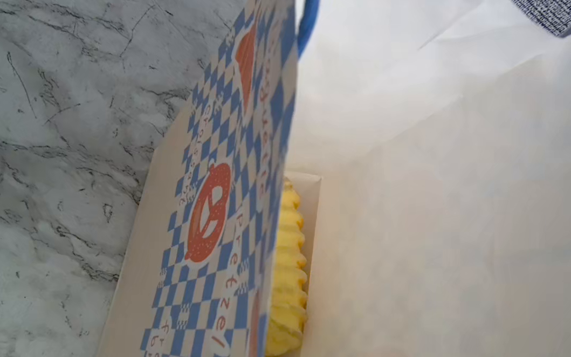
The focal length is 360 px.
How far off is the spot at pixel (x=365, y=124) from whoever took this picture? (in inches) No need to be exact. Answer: 10 inches
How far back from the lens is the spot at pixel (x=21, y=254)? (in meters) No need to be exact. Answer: 0.26 meters
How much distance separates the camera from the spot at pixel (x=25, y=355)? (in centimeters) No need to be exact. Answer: 23 centimeters
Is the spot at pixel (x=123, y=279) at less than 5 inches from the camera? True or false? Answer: false
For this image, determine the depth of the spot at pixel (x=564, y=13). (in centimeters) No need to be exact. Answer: 57 centimeters
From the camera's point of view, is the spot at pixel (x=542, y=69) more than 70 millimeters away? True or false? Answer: true
